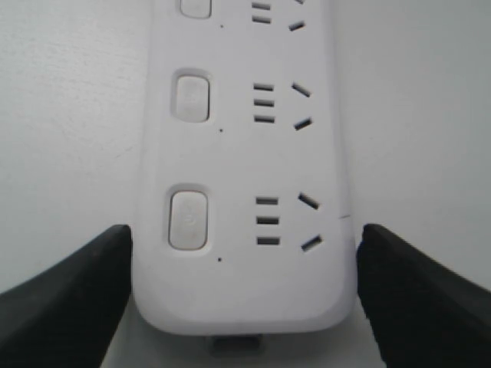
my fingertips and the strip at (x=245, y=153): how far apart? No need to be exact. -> ~4 cm
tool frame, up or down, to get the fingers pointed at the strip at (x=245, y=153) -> up
